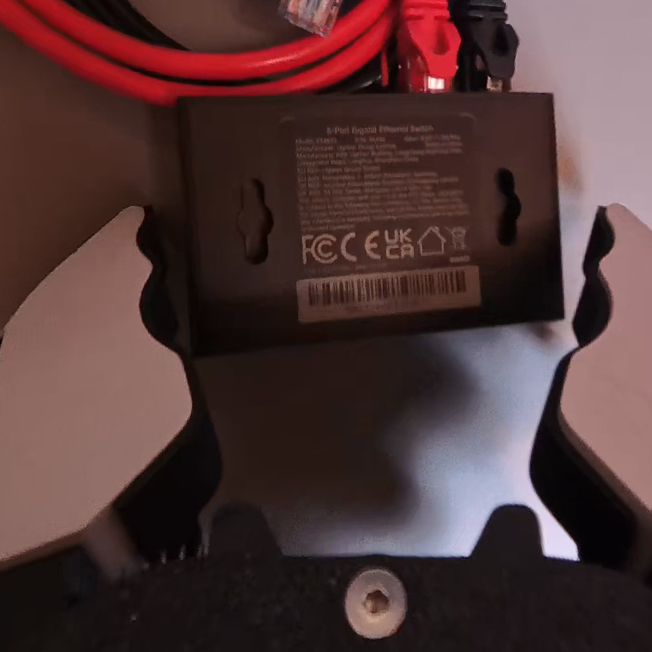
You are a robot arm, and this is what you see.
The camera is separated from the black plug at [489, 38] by 0.110 m.
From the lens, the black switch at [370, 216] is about 0.109 m away.
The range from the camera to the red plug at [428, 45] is 0.106 m.
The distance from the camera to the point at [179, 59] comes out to 0.110 m.
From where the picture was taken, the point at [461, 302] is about 0.114 m away.
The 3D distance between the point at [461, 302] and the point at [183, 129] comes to 0.069 m.
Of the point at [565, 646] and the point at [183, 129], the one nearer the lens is the point at [565, 646].
